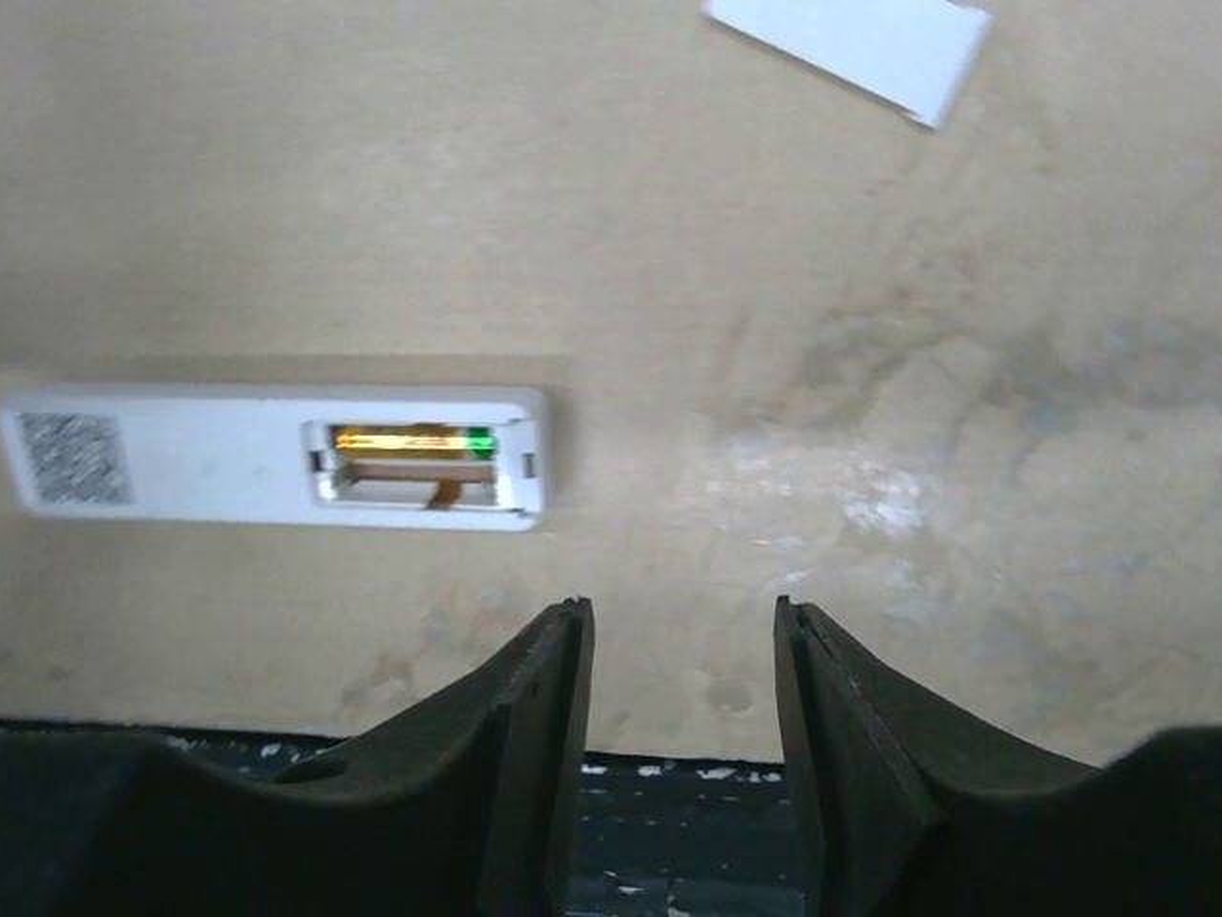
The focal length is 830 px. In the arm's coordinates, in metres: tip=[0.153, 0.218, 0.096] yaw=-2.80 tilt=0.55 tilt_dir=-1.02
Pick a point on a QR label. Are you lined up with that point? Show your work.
QR label: pixel (75, 444)
Going straight down, the gripper lands at: (727, 481)
Offset right in the image ≈ -0.175 m
Offset up in the image ≈ 0.012 m
Image right, in the arm's axes = (cos(yaw), sin(yaw)) = (cos(-2.80), sin(-2.80)) = (-0.942, -0.335)
Image up, in the arm's axes = (-sin(yaw), cos(yaw)) = (0.335, -0.942)
Move = offset right · image right + offset up · image up = -0.175 · (-0.942, -0.335) + 0.012 · (0.335, -0.942) = (0.169, 0.047) m
Goal = tip + move = (0.153, 0.218) + (0.169, 0.047) = (0.322, 0.265) m
Length of the move = √(0.169² + 0.047²) = 0.175 m
Lined up (within 0.02 m)? 0.175 ≥ 0.02, so no
